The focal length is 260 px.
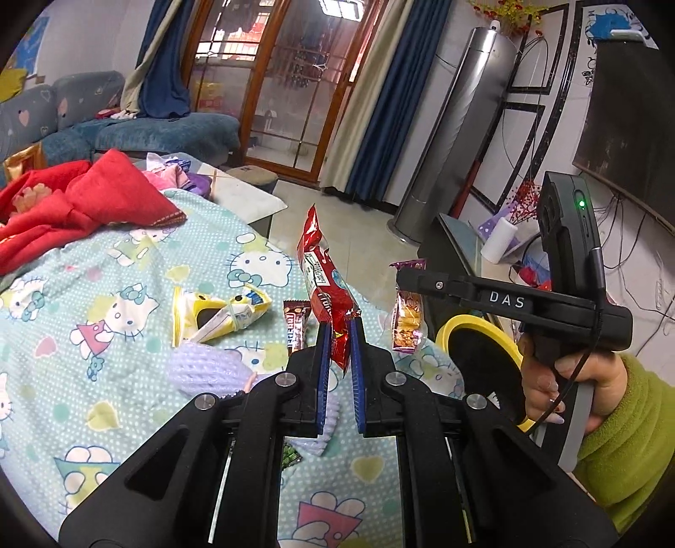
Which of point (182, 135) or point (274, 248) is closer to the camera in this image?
point (274, 248)

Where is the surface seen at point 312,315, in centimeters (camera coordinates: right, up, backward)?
(-2.9, -5.6, -30.7)

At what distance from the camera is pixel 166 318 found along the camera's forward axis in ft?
0.754

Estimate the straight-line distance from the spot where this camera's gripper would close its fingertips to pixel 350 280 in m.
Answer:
1.210

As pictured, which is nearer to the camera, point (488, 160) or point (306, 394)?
point (306, 394)

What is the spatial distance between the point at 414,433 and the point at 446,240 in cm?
120.0

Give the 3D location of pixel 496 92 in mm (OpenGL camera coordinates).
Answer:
(1110, 1228, -1246)

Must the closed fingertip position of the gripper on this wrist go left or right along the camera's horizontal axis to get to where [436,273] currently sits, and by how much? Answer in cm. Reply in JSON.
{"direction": "right", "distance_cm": 7.0}

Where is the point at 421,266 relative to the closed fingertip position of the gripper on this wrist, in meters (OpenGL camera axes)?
(0.069, 0.036, -0.075)

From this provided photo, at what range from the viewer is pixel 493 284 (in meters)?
0.125

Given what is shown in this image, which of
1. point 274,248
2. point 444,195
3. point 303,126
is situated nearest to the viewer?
point 274,248

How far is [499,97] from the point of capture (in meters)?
1.273

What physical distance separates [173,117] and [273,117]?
3.017 feet

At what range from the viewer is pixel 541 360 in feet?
0.424

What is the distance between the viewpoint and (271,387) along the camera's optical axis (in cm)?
7.0

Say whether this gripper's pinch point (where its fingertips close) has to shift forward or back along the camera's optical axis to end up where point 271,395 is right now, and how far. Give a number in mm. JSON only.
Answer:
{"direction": "back", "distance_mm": 64}

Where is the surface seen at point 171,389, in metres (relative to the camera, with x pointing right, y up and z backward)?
(-0.146, -0.106, -0.176)

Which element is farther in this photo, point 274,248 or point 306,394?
point 274,248

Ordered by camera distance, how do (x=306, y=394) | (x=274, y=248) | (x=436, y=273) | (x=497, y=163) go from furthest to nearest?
1. (x=497, y=163)
2. (x=274, y=248)
3. (x=436, y=273)
4. (x=306, y=394)

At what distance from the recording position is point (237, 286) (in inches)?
12.05

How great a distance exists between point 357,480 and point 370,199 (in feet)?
6.771

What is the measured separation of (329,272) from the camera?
0.150 m

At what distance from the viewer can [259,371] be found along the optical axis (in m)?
0.226

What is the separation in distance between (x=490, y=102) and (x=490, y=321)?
1.554 meters

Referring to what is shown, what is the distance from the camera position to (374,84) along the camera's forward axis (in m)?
1.519

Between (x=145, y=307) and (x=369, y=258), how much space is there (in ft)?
4.591

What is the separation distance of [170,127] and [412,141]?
5.823ft
